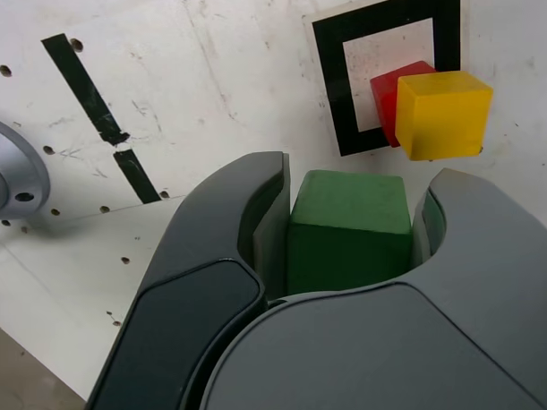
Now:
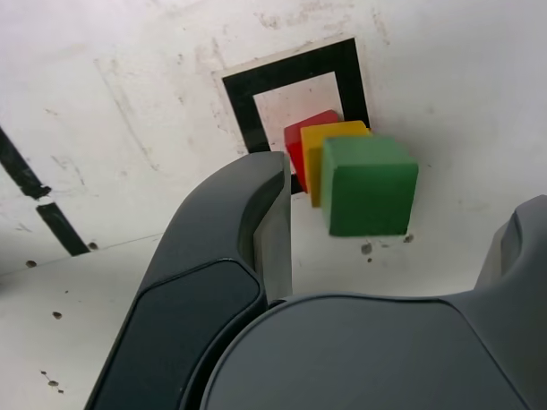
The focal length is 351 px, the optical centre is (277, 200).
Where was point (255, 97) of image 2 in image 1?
[345, 44]
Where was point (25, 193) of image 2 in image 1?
[104, 139]
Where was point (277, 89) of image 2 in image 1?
[368, 36]
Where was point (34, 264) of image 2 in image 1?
[107, 210]
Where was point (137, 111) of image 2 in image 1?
[221, 56]
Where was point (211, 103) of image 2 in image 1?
[298, 49]
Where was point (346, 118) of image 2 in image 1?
[437, 69]
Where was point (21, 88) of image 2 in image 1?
[108, 30]
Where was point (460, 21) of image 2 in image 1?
out of view
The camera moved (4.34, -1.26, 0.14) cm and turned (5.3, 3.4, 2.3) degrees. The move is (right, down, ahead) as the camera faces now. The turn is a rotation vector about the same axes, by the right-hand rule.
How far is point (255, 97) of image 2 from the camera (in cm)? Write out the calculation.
Same point in image 1: (345, 44)
Lens distortion: small
With the camera's turn undone = (345, 44) rotated by (-5.3, -3.4, -2.3) degrees = (316, 81)
Parallax in x = 316 − 255 = 61 px
Pixels from centre = 316 − 277 = 39 px
Depth = (focal length × move right − pixels from centre × move ahead) ÷ parallax = (351 × 4.34 − 39 × 0.14) ÷ 61 = (1523.34 − 5.46) ÷ 61 = 1517.88 ÷ 61 = 24.9 cm
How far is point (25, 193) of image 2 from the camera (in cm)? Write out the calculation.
Same point in image 1: (104, 139)
Lens distortion: small
With the camera's turn undone = (104, 139) rotated by (-5.3, -3.4, -2.3) degrees = (78, 178)
Parallax in x = 78 − 25 = 53 px
Pixels from centre = 78 − 277 = -199 px
Depth = (focal length × move right − pixels from centre × move ahead) ÷ parallax = (351 × 4.34 − (-199) × 0.14) ÷ 53 = (1523.34 − (-27.86)) ÷ 53 = 1551.2 ÷ 53 = 29.3 cm
